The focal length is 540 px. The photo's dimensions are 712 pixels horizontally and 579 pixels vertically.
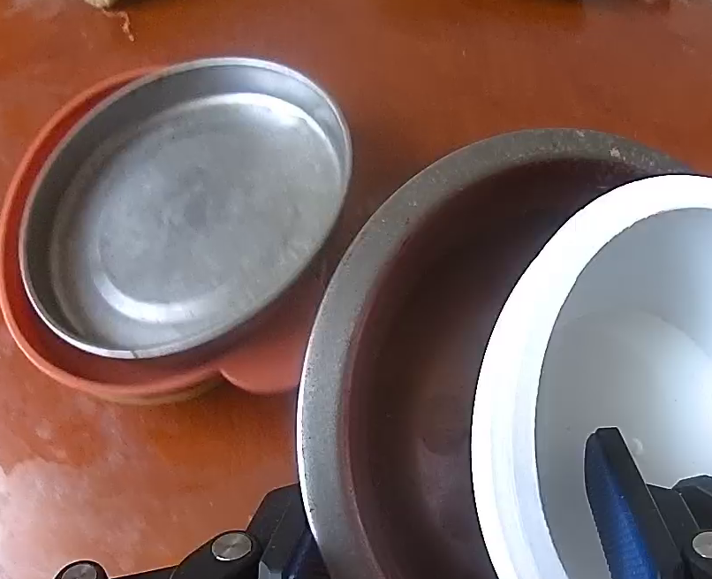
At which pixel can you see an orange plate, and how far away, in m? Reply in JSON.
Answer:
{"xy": [41, 331], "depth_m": 0.170}

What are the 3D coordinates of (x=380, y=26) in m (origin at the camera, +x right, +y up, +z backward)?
(0.009, 0.173, -0.333)

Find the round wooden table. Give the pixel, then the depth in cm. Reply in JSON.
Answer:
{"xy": [456, 65], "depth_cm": 32.1}

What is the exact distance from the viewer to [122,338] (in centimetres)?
18.6

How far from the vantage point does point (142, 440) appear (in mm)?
190

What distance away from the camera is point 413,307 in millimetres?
112

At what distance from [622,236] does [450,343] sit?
0.04 m

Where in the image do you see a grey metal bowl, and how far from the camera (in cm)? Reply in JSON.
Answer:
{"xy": [403, 366], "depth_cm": 11.1}

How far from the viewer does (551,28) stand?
367mm

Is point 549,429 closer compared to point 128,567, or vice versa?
point 549,429

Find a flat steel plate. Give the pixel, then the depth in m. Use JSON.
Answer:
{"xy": [183, 216], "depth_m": 0.211}

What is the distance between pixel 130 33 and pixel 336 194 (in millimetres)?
230

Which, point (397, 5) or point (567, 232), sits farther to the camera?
point (397, 5)

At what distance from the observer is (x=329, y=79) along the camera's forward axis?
0.30m

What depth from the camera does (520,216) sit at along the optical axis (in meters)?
0.12

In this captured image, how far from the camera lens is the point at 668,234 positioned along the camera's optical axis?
0.10 meters

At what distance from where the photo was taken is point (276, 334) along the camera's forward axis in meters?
0.18

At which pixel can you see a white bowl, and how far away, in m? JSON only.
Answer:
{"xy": [676, 366], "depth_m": 0.127}

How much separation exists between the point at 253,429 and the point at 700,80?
44.0 cm

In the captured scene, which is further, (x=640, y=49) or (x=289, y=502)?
(x=640, y=49)

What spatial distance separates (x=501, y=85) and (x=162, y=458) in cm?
28.1

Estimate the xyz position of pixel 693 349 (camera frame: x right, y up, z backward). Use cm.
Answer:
(9.1, -1.7, -12.8)
